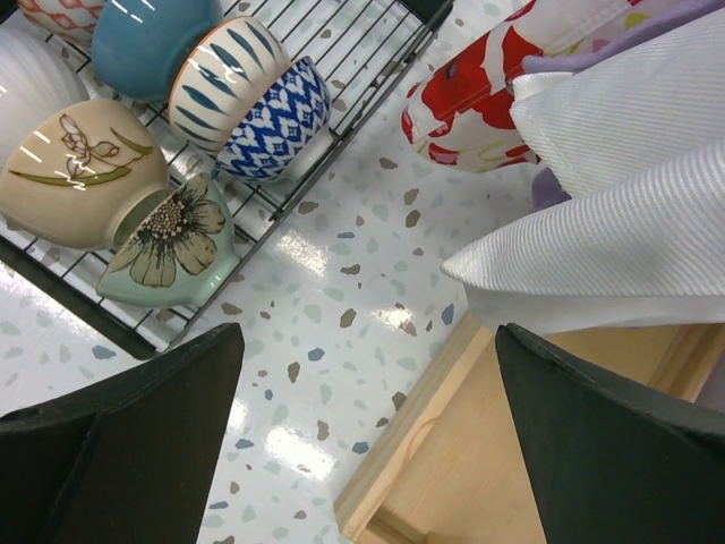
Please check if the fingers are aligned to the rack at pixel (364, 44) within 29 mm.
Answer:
No.
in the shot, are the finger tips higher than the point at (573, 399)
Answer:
Yes.
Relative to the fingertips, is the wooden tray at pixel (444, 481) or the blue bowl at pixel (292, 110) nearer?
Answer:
The blue bowl.
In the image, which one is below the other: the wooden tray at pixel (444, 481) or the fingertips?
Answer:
The wooden tray at pixel (444, 481).
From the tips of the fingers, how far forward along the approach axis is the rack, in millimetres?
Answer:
About 387 mm.
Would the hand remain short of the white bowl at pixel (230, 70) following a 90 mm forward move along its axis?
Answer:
Yes.
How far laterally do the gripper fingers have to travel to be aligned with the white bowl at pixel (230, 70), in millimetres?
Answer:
Left: 97 mm.
